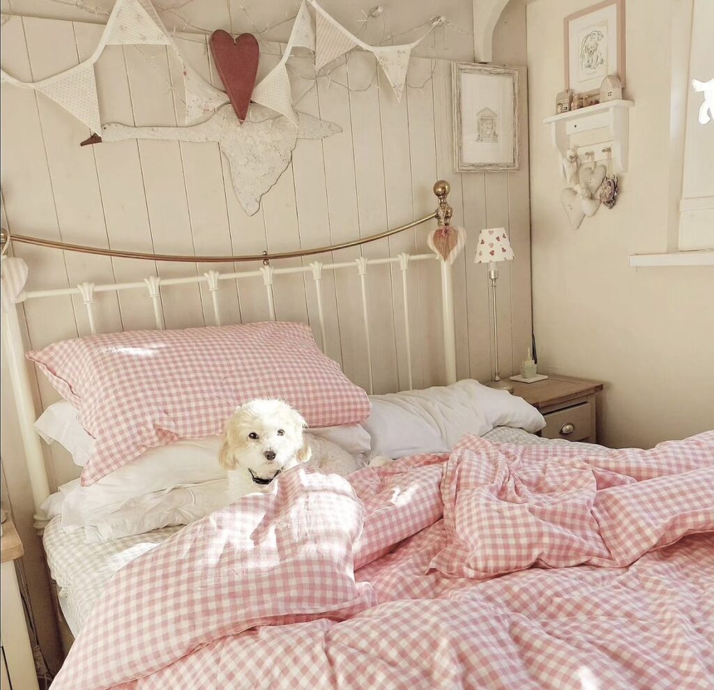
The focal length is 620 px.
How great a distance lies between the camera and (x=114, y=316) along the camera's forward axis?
181 cm

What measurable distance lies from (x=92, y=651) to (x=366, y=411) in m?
0.93

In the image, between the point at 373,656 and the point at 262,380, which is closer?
the point at 373,656

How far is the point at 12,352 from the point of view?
158 centimetres

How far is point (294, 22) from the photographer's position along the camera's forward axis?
197cm

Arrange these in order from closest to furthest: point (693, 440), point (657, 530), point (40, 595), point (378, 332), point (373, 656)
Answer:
point (373, 656), point (657, 530), point (693, 440), point (40, 595), point (378, 332)

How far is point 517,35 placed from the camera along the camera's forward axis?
2.52 meters

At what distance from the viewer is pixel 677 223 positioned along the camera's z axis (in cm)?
216

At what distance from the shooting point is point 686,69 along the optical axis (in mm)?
2074

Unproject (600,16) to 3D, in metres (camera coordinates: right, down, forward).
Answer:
(0.87, -1.18, 2.23)

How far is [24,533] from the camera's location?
66.4 inches

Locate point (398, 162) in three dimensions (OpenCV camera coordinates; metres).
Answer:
(0.15, -0.67, 2.29)

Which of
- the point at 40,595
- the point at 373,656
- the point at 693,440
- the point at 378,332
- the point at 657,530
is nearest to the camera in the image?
the point at 373,656

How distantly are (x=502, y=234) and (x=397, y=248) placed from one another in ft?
1.28

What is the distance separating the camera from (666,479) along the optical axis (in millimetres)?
1196

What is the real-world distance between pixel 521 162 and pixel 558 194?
0.21 metres

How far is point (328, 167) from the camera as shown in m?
2.14

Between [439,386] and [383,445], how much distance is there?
2.27 feet

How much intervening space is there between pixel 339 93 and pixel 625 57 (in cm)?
101

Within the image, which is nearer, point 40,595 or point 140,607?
point 140,607

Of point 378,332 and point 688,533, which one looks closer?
point 688,533

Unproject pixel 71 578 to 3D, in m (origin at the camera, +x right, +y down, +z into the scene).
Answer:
(-0.58, 0.48, 1.27)

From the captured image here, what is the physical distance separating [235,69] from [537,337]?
1649 millimetres
